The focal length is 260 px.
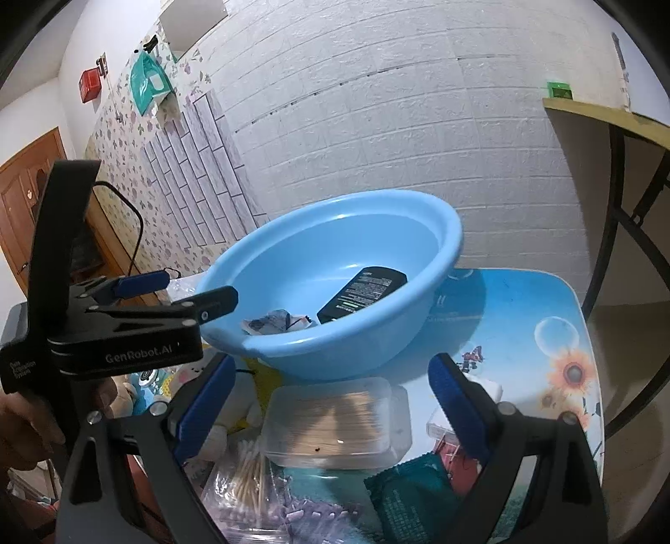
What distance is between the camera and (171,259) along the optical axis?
1336 millimetres

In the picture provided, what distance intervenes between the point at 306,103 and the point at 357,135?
166 mm

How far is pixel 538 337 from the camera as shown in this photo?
0.549 feet

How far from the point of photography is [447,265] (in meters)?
0.140

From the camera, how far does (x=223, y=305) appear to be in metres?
0.155

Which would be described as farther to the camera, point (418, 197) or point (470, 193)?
point (470, 193)

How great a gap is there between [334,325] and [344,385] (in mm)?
67

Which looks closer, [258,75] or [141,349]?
[141,349]

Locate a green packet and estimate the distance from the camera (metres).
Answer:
[411,494], 0.112 metres

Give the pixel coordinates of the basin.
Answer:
[335, 347]

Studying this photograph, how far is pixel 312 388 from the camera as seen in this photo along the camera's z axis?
0.572 ft

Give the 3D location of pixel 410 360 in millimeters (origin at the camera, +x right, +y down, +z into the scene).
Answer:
(67, 66, 205)

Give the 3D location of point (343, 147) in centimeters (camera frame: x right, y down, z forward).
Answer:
(2.9, -35.7, 61.3)

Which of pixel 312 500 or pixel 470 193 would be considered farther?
pixel 470 193

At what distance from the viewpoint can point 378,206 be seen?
0.300 metres

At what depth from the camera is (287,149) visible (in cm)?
67.0

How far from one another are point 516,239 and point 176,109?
1224mm

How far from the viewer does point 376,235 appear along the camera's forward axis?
307 mm

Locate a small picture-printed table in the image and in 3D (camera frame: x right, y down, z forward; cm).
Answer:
(540, 301), at (20.8, 1.9, 19.4)

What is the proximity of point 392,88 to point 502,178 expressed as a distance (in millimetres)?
343
